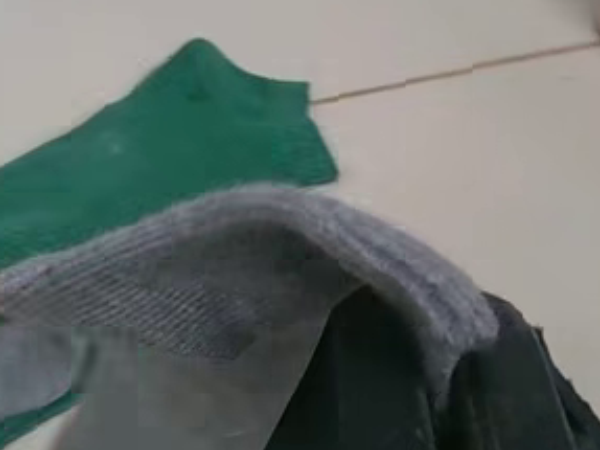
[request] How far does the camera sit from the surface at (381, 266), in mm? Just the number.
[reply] 76
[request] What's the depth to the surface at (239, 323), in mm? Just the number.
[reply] 96
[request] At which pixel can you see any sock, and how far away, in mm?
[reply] (266, 264), 88 mm
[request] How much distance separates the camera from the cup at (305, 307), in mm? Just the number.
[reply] Cup not visible
